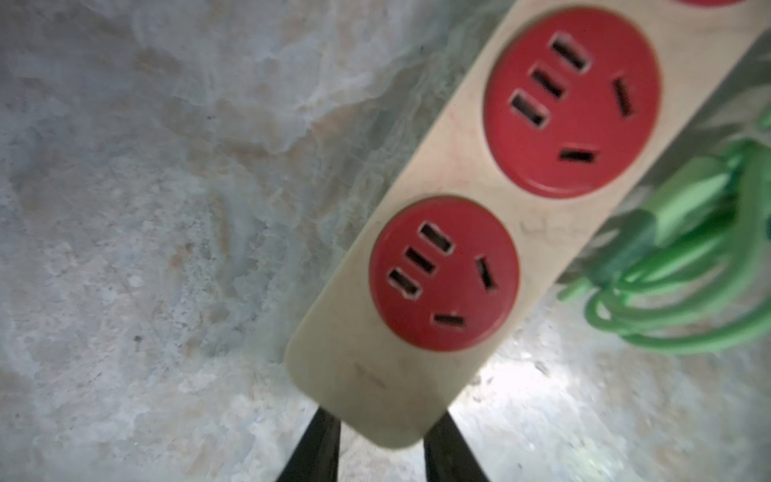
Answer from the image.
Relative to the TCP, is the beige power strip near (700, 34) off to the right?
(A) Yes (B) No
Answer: A
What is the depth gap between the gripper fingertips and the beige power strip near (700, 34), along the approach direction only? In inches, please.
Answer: 0.5 inches.
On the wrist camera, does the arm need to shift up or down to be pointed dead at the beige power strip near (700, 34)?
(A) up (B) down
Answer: A
